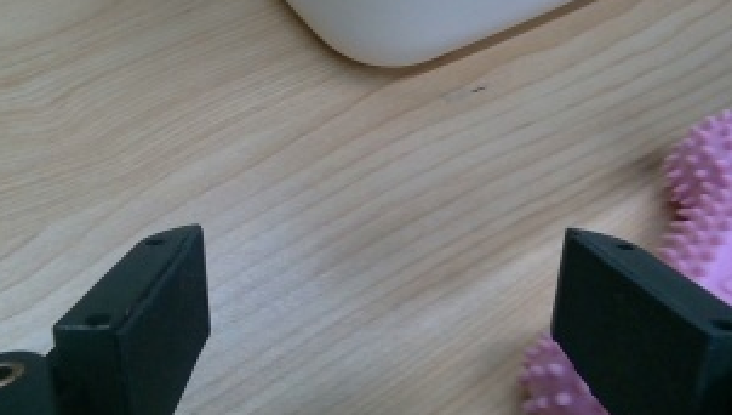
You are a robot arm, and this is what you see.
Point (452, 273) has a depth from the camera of 16 cm.
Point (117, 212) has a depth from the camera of 16 cm.
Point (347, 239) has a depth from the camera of 16 cm.
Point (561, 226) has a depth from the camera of 17 cm.
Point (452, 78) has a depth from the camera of 20 cm.
